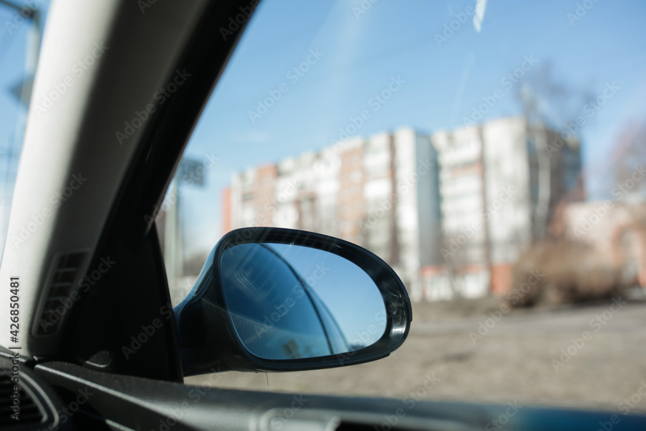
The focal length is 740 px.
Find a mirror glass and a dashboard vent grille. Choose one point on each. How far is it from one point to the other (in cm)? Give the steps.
Mirror glass: at (300, 301), depth ≈ 74.4 cm
Dashboard vent grille: at (59, 292), depth ≈ 73.2 cm
Offset across the image ≈ 23.8 cm
Depth offset = 74.4 − 73.2 = 1.2 cm
Distance = √(offset across the image² + depth offset²) = √(23.8² + 1.2²) = 23.8 cm
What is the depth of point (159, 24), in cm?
70.3
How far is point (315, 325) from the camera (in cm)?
74.6
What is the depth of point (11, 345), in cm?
73.3
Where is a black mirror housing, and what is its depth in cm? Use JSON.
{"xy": [226, 322], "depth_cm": 72.6}
